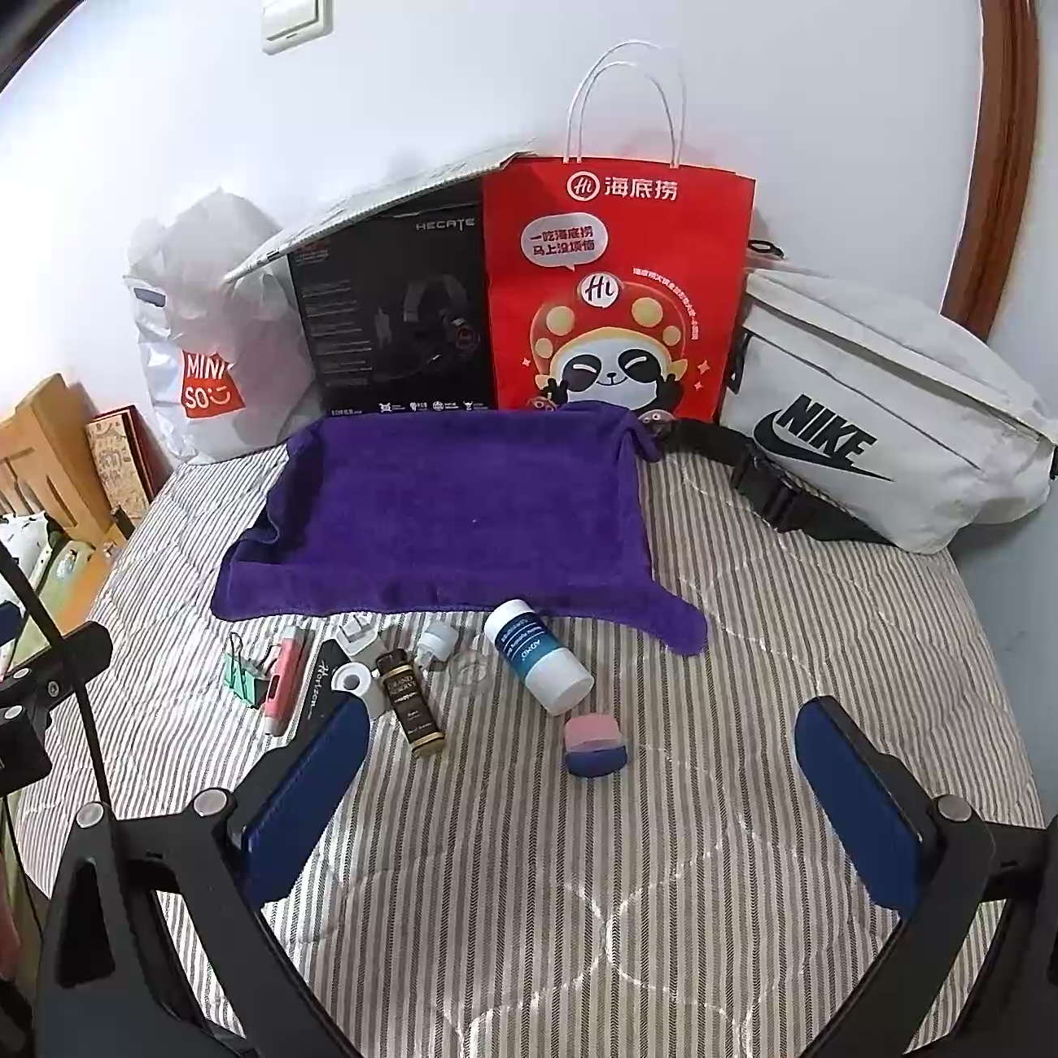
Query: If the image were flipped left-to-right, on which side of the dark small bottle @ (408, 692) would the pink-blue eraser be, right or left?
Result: left
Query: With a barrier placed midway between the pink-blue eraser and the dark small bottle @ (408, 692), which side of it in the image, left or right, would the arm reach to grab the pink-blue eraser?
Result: right
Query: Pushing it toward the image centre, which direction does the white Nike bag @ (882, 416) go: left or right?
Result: left
